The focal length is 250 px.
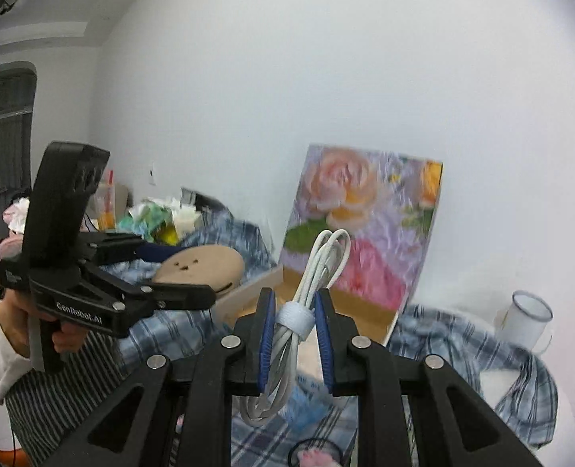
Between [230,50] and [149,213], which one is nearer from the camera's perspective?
[149,213]

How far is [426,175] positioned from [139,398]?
481mm

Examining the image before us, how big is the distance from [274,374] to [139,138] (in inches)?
53.00

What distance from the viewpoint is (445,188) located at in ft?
1.379

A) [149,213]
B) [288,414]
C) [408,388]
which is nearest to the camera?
[408,388]

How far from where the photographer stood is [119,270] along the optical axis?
0.445 metres

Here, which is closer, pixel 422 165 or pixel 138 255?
pixel 138 255

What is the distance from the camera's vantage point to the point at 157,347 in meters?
0.300

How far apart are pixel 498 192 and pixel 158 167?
1.206m

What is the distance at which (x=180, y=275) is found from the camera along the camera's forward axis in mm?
186

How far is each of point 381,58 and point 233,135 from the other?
1.551 ft

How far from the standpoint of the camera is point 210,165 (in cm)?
77.3

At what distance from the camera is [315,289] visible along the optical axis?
0.124 meters

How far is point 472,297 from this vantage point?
0.423 meters

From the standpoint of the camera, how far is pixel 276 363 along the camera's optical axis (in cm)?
10.8

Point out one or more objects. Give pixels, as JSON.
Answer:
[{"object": "coiled white cable", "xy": [324, 260]}, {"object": "white cup", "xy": [527, 316]}]

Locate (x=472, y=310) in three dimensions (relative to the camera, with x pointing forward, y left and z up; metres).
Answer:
(0.425, -0.425, -0.179)

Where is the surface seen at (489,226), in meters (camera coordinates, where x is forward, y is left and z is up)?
(0.380, -0.415, 0.013)
